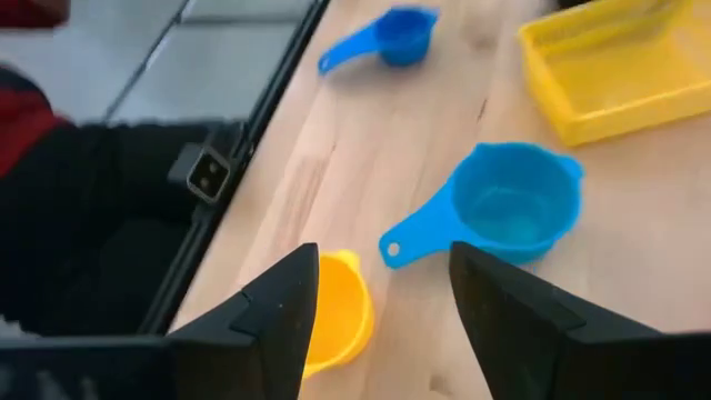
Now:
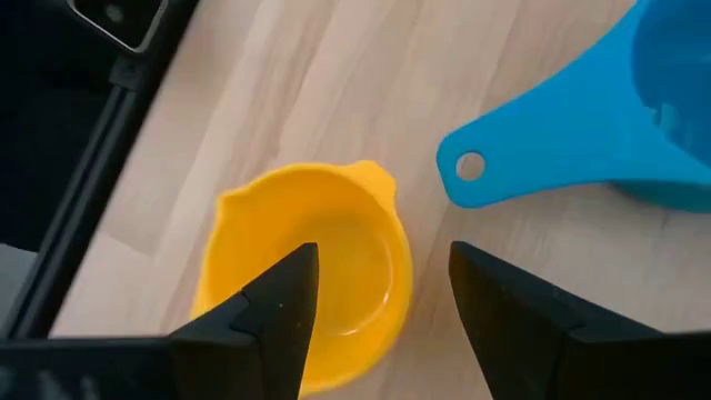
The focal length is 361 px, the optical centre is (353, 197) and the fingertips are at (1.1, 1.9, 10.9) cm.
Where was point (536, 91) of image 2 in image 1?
[418, 212]
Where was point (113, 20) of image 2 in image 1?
[203, 185]
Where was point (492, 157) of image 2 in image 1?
[402, 243]
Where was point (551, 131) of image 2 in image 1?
[425, 229]
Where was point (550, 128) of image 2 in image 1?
[425, 228]
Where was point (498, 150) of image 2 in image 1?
[404, 239]
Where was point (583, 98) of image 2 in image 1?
[437, 214]
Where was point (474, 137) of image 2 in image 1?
[394, 235]
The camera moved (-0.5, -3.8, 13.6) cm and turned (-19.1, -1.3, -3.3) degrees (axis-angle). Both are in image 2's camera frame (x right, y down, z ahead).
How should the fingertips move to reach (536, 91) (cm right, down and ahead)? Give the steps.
In image 1: (418, 212)
Lens distortion: small
With the camera's turn undone = (418, 212) rotated by (19.1, 1.3, 3.3) degrees = (432, 93)
Parallax in x = 432 - 536 = -104 px
Pixels from centre = 432 - 353 = 79 px
Depth = (focal length × move right - pixels from centre × move ahead) / parallax = (361 × (-0.5) - 79 × 13.6) / (-104) = (-180.5 - 1074.4) / (-104) = -1254.9 / (-104) = 12.1 cm
Right of the camera = (x - centre x) × depth / focal length = (536 - 353) × 12.1 / 361 = 6.1 cm
Down from the camera = (y - centre y) × depth / focal length = (91 - 197) × 12.1 / 361 = -3.6 cm
Offset = (right, down, depth) - fingertips = (6.1, -3.6, 12.1) - (1.1, 1.9, 10.9) = (5.0, -5.5, 1.2) cm
If I closed now, would that point be between the fingertips? no
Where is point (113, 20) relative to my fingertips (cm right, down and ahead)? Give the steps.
In image 1: (203, 185)
Lens distortion: small
With the camera's turn undone = (203, 185) rotated by (19.1, 1.3, 3.3) degrees = (206, 50)
Parallax in x = 206 - 113 = 93 px
Pixels from centre = 206 - 353 = -147 px
Depth = (focal length × move right - pixels from centre × move ahead) / parallax = (361 × (-0.5) - (-147) × 13.6) / 93 = (-180.5 - (-1999.2)) / 93 = 1818.7 / 93 = 19.6 cm
Right of the camera ≈ -13.2 cm
Down from the camera ≈ -9.8 cm
Offset = (right, down, depth) - fingertips = (-13.2, -9.8, 19.6) - (1.1, 1.9, 10.9) = (-14.3, -11.7, 8.7) cm
If I closed now, would that point be between the fingertips? no
